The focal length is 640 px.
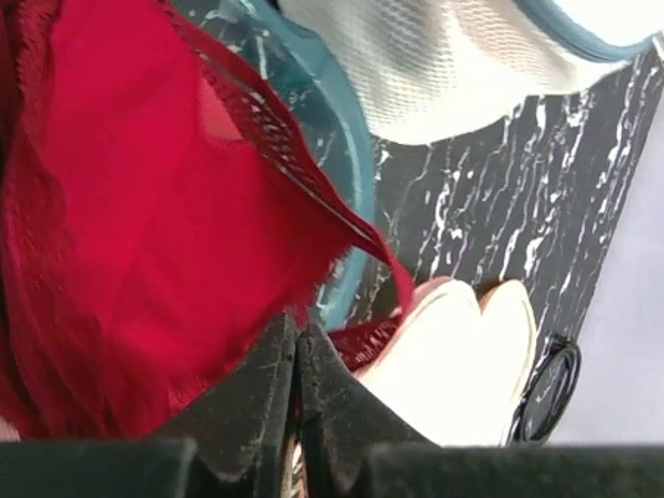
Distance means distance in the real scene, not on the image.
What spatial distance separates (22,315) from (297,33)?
141 millimetres

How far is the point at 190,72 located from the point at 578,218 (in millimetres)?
623

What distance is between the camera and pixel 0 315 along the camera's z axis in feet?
0.450

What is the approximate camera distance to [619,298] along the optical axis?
0.859 meters

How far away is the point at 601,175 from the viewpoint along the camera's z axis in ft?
2.421

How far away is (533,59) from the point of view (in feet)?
0.866

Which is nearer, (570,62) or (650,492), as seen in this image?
(650,492)

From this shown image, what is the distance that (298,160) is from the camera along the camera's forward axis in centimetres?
20.6

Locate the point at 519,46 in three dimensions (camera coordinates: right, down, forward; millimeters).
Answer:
(74, -81, 255)

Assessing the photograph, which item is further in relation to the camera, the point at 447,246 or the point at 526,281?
the point at 526,281

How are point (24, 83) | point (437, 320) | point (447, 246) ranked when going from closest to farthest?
point (24, 83)
point (437, 320)
point (447, 246)

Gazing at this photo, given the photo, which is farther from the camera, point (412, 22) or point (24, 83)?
point (412, 22)

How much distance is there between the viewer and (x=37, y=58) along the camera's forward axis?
0.134 m

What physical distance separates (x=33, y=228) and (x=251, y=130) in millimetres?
84

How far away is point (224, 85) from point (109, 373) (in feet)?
0.310

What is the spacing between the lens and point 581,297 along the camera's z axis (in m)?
0.797

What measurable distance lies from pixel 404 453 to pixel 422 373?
480 mm

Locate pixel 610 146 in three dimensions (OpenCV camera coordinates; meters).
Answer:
(0.318, -0.118, 0.737)

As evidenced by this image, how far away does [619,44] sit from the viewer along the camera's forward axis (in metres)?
0.259

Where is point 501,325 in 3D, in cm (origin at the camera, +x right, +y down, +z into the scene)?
(16.1, 7.3, 61.2)

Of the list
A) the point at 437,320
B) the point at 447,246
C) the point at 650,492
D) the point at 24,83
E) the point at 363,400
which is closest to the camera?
the point at 650,492

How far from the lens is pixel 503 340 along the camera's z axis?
2.043 ft

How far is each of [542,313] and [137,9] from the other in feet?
2.083
